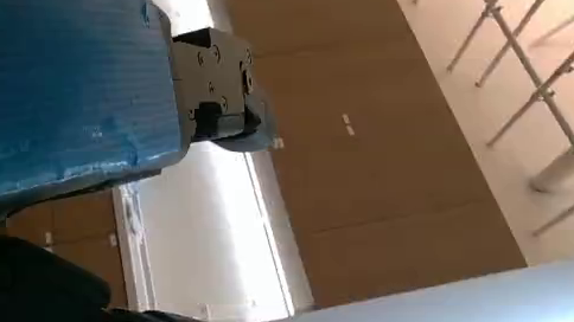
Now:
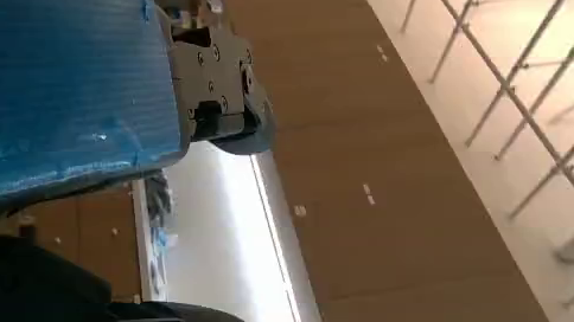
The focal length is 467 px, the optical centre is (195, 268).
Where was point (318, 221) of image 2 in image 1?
[296, 154]
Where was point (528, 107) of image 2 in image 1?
[512, 28]
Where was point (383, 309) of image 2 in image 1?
[361, 242]
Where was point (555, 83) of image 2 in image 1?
[541, 1]
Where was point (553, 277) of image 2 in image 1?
[525, 206]
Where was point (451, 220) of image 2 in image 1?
[430, 150]
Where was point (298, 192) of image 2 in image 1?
[276, 123]
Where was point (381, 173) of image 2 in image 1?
[361, 101]
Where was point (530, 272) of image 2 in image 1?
[504, 202]
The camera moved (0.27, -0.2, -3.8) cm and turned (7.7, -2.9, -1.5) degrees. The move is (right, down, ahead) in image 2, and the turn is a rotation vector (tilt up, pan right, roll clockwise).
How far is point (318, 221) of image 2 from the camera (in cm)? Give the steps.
In image 1: (296, 154)
Lens distortion: small
With the camera's turn undone = (296, 154) rotated by (-7.7, 2.9, 1.5) degrees = (321, 221)
Disparity in x = 321 - 318 = 3 px, too small to triangulate
Depth ≈ 205.3 cm
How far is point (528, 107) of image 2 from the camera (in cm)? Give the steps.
In image 1: (512, 28)
Lens distortion: small
With the camera's turn undone = (512, 28) rotated by (-7.7, 2.9, 1.5) degrees = (534, 104)
Disparity in x = 534 - 528 = 6 px, too small to triangulate
Depth ≈ 264.1 cm
